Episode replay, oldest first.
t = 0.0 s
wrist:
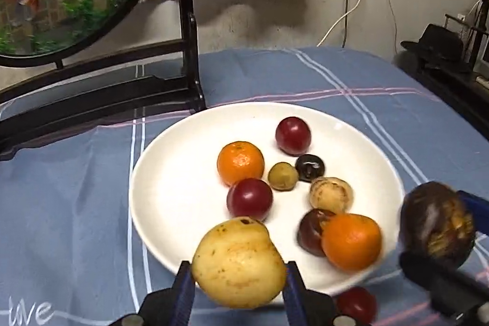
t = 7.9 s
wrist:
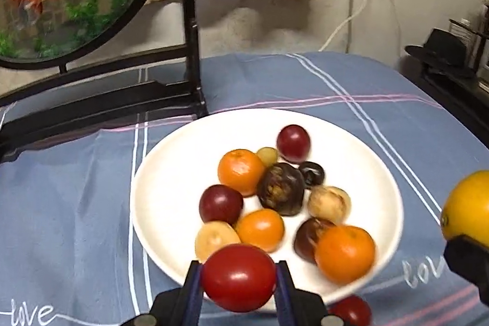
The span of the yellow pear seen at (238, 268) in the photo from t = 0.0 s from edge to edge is 3 centimetres.
